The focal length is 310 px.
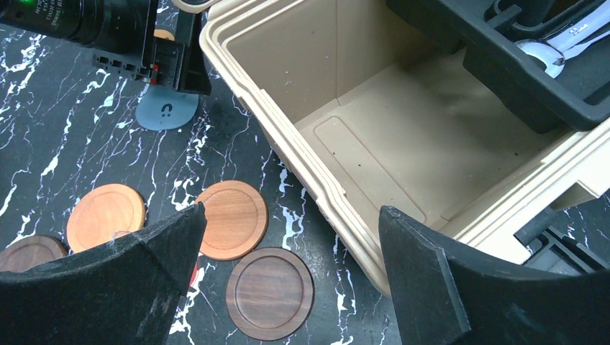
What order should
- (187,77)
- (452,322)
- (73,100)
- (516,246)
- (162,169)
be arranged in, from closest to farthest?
(452,322) < (516,246) < (187,77) < (162,169) < (73,100)

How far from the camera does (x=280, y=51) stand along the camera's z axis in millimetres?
272

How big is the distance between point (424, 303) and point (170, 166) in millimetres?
356

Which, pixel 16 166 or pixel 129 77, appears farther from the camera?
pixel 16 166

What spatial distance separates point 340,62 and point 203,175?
0.204m

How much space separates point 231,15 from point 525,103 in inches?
8.71

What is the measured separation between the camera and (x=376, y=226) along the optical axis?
33.3 cm

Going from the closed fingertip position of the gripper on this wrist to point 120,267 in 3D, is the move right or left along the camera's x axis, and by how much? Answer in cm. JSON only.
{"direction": "left", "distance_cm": 4.1}

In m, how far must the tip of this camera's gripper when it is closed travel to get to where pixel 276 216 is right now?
0.202

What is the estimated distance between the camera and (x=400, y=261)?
116mm

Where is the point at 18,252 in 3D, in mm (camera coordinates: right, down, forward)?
(-323, 87, 347)

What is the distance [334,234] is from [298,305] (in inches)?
3.17

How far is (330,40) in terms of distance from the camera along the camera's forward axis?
11.73 inches

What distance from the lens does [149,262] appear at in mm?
96

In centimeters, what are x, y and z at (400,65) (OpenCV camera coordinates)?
(12.2, -14.2, 40.2)

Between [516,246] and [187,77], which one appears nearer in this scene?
[516,246]

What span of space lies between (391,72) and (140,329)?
0.391m

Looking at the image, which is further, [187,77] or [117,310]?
[187,77]

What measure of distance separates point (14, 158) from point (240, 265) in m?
0.342

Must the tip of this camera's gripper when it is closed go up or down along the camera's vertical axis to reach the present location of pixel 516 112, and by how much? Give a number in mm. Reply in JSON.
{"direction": "up", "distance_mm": 65}

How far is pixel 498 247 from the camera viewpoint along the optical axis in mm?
154

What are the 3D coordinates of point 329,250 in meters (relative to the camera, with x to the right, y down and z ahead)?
(0.025, 0.079, 0.330)

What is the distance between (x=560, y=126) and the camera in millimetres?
210

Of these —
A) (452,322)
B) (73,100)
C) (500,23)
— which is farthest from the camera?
(73,100)

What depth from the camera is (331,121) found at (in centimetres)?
38.4

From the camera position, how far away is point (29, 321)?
55 millimetres

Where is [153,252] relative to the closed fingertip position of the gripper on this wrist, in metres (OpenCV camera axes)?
(-0.040, 0.007, -0.051)
